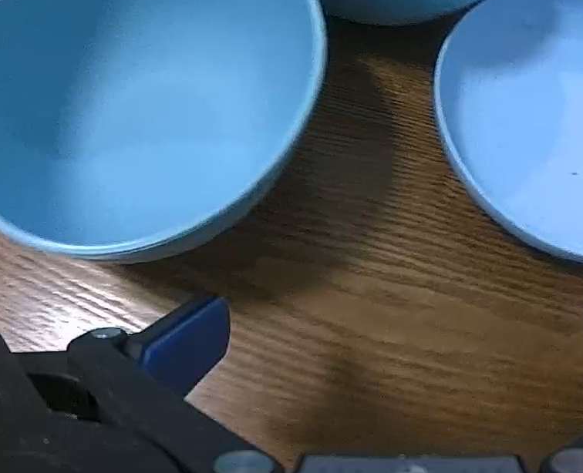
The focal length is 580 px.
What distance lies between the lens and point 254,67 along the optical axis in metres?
0.235

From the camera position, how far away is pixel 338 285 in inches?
9.23

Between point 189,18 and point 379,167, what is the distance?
0.356 ft

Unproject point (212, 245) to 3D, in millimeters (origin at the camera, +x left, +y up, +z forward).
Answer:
(34, -4, 243)

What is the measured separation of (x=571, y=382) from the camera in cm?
21.4

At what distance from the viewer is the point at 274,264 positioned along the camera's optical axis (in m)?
0.239

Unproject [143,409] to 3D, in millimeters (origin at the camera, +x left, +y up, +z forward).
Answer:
(22, -25, 80)

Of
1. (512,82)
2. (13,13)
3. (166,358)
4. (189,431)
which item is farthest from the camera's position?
(512,82)

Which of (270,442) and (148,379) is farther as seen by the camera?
(270,442)

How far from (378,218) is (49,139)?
151 millimetres

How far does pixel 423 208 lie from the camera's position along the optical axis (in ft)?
0.795

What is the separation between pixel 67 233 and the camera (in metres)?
0.213

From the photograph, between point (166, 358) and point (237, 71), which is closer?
point (166, 358)

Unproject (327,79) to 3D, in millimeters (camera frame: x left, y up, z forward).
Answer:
(-16, 74, 264)

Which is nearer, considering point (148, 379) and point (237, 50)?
point (148, 379)

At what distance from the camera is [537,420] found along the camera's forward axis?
21.1cm

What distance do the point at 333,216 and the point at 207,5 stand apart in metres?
0.107

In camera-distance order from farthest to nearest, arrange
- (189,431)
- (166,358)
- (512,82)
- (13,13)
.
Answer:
(512,82)
(13,13)
(166,358)
(189,431)

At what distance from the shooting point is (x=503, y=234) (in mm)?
236

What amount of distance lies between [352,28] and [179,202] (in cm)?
12.3

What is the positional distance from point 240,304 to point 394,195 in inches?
3.17

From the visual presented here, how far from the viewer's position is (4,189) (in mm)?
200

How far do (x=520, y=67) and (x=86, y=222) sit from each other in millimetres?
212
